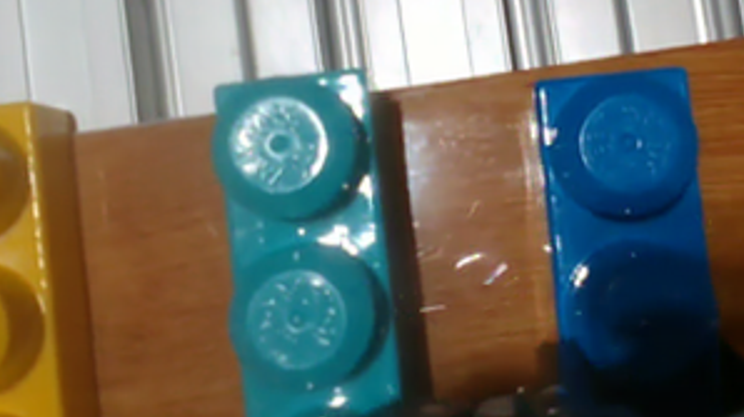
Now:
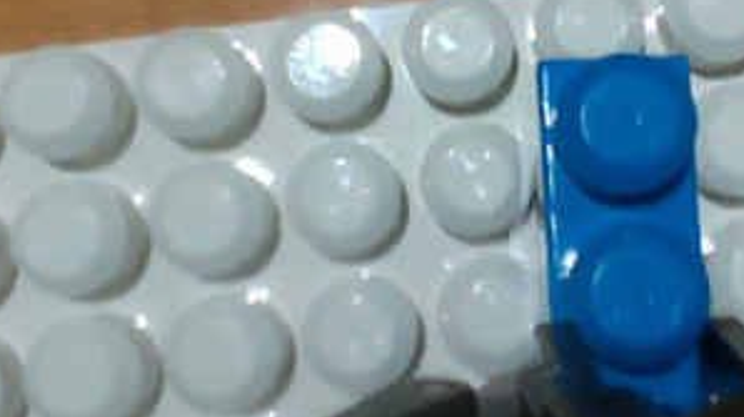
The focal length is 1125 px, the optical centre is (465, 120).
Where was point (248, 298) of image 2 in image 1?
out of view
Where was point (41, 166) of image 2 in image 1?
out of view
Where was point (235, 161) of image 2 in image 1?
out of view
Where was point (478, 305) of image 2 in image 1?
out of view
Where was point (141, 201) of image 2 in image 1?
out of view
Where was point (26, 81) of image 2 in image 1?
out of view
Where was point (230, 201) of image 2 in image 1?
out of view
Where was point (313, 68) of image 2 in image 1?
out of view
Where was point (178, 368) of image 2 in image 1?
out of view
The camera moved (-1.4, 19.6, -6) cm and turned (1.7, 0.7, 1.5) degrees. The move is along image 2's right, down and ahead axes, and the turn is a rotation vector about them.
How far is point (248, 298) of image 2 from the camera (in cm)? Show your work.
Match in image 1: out of view, so can't triangulate
Depth ≈ 27.0 cm
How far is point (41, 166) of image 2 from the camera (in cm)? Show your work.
Match in image 1: out of view, so can't triangulate
Depth ≈ 27.6 cm
